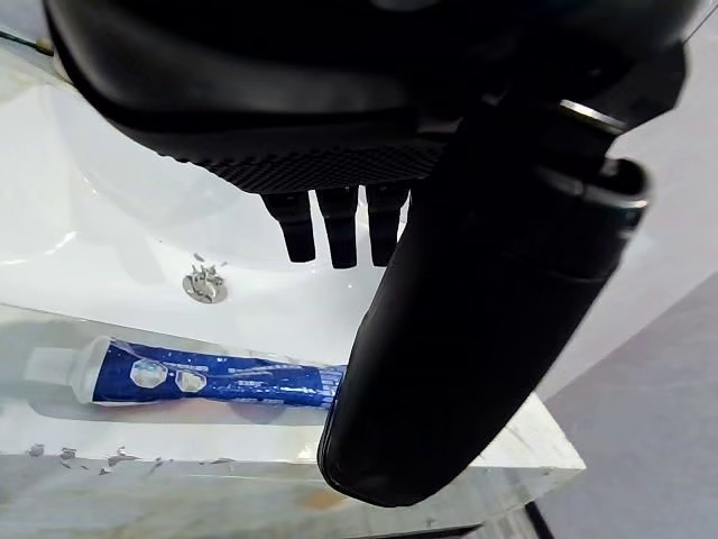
Depth comparison of the surface at 337,234 and the surface at 287,378: the farther is the surface at 287,378.
Along the camera's viewing axis, the surface at 194,421 is 17 centimeters out.
Along the camera's viewing axis, the surface at 640,67 is 4 centimeters out.
